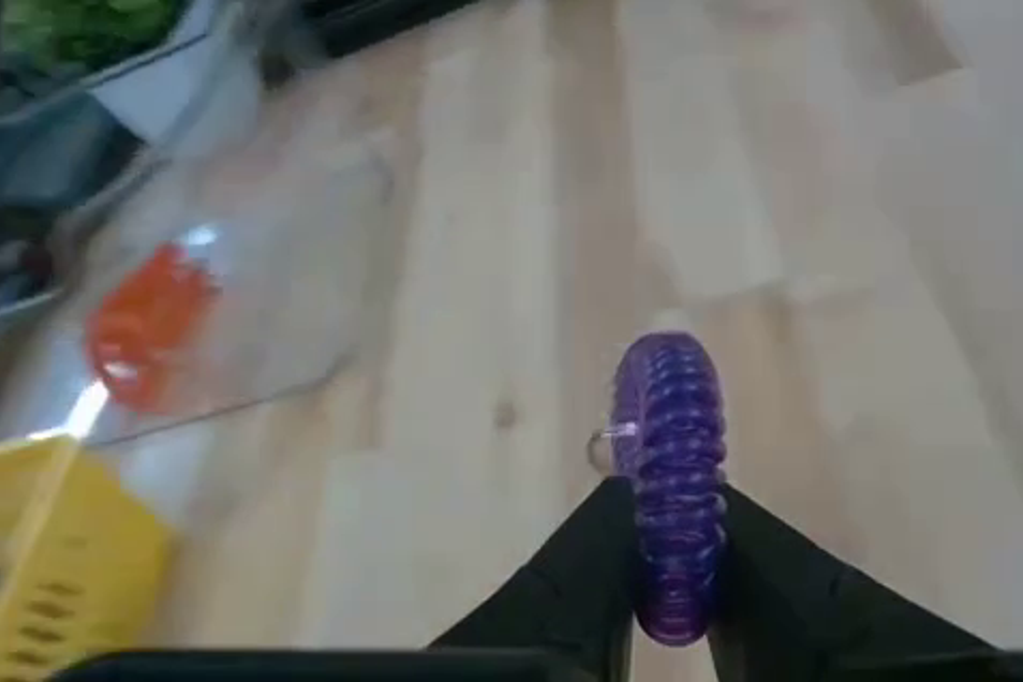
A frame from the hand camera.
Input: Is the yellow tray farther from the camera than the orange keychains, or is it the other way around? Tell me briefly.
Output: It would be the orange keychains.
Input: Find the distance between the orange keychains seen at (146,342) and the purple keychain seen at (668,483). Tell me briefly.
Output: It's about 327 mm.
Input: Please tell me how long the orange keychains is. Tell me briefly.
Output: Approximately 83 mm.
